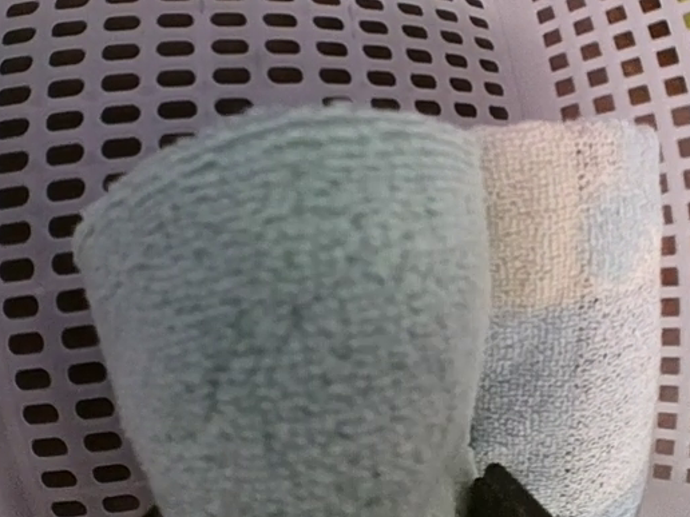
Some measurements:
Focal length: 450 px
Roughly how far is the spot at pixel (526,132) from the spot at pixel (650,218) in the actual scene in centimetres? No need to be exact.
4
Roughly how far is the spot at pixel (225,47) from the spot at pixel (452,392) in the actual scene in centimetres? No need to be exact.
11
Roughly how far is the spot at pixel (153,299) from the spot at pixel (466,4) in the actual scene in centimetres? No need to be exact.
15
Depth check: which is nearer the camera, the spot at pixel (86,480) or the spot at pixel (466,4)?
spot at pixel (86,480)
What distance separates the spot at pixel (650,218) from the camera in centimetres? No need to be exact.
9
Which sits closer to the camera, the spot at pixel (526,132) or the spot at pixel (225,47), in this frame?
spot at pixel (526,132)
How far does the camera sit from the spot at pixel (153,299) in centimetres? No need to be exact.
6
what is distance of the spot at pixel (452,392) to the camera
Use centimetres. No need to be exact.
7
